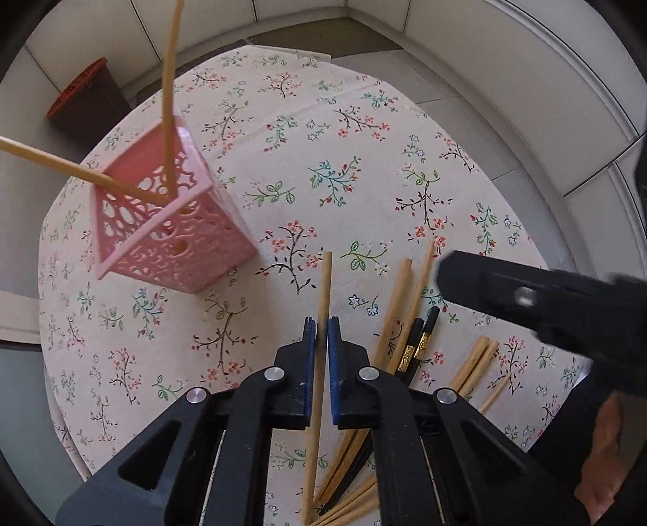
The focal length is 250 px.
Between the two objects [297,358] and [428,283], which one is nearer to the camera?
[297,358]

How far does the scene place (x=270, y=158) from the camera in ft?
0.698

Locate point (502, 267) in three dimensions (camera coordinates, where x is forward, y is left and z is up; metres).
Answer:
(0.064, -0.056, -0.001)

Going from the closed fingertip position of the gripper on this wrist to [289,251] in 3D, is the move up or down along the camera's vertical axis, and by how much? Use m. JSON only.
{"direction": "up", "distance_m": 0.045}

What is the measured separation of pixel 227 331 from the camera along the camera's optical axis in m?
0.178

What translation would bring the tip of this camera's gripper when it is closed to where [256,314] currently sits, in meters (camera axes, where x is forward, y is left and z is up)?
(0.050, 0.050, -0.003)

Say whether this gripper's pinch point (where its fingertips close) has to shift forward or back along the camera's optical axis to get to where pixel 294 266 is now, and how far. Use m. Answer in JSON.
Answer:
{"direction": "forward", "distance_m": 0.058}

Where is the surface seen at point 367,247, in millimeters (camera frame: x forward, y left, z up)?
(192, -34, 13)

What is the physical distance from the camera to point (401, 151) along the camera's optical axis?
0.702 ft

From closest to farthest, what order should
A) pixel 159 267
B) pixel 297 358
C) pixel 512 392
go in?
1. pixel 297 358
2. pixel 159 267
3. pixel 512 392

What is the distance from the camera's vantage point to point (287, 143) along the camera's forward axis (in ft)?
0.710

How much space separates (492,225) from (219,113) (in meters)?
0.310

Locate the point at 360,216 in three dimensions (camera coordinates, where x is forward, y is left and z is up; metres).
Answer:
(0.198, -0.029, 0.039)

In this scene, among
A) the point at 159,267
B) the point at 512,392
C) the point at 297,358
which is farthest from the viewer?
the point at 512,392

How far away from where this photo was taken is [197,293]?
185mm

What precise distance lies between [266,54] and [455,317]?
387 mm

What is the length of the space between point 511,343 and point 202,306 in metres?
0.270

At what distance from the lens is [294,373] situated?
0.085m

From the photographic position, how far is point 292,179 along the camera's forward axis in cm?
20.7

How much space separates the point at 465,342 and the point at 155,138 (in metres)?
0.266

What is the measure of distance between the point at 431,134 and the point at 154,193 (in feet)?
0.846

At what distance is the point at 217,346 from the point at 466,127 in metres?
0.770

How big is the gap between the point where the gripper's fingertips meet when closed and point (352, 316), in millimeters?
54

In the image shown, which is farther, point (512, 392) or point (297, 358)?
point (512, 392)

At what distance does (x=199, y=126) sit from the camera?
0.223m

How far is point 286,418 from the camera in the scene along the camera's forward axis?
6.6 centimetres

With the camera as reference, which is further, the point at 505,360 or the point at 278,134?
the point at 278,134
